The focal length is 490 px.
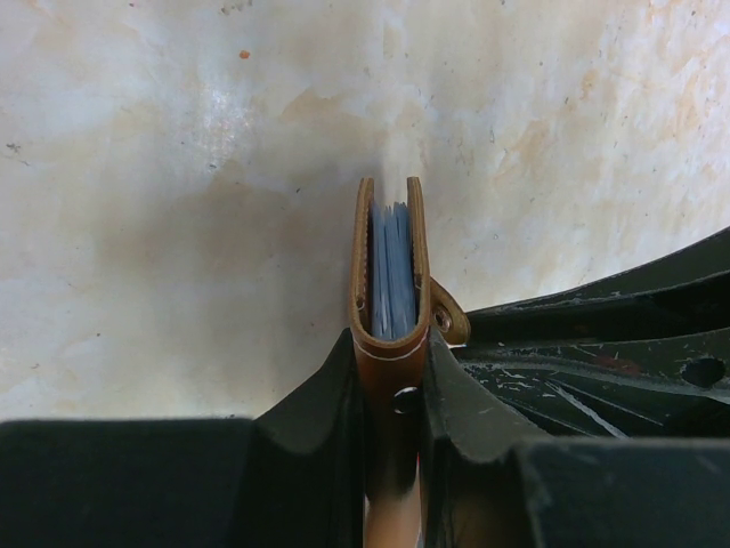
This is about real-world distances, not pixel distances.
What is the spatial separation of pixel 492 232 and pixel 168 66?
14.9cm

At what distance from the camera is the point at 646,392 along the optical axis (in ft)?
0.41

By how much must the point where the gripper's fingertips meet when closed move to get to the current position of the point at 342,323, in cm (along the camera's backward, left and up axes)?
(-3.5, 1.7, 0.1)

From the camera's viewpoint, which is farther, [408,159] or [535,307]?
[408,159]

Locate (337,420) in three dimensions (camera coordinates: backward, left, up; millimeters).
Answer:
(-79, 4, -23)

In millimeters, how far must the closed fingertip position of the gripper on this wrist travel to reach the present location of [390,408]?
47

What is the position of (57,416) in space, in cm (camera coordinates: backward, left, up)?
(-13.3, 8.1, -3.7)

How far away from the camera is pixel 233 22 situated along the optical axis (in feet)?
0.42

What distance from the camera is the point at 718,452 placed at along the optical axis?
0.103ft

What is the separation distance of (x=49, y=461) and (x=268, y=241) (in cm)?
12.3

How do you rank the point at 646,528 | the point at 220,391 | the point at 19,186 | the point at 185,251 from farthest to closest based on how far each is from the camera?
the point at 220,391, the point at 185,251, the point at 19,186, the point at 646,528

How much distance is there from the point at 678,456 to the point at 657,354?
10.9 centimetres

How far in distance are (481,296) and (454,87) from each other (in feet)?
0.32

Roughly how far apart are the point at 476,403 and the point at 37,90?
4.41 inches

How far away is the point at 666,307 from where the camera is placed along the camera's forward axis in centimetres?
13.6

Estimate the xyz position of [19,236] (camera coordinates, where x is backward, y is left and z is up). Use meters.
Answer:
(-0.115, 0.078, 0.008)

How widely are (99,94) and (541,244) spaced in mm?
205

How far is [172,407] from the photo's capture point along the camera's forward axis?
0.15 meters

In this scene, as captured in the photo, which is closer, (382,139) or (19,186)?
(19,186)

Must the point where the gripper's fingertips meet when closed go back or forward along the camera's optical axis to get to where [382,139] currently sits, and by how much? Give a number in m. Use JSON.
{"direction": "forward", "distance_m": 0.019}

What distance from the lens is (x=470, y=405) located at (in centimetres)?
8.5

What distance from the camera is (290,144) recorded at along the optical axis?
5.84 inches

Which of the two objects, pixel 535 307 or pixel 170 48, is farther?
pixel 535 307

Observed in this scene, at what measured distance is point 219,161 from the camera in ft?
0.45

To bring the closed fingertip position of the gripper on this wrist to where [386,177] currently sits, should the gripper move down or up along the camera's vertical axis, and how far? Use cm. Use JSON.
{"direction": "up", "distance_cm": 5.3}

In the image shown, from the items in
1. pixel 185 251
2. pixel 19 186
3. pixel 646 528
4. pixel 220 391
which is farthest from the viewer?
pixel 220 391

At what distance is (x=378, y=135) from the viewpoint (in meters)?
0.17
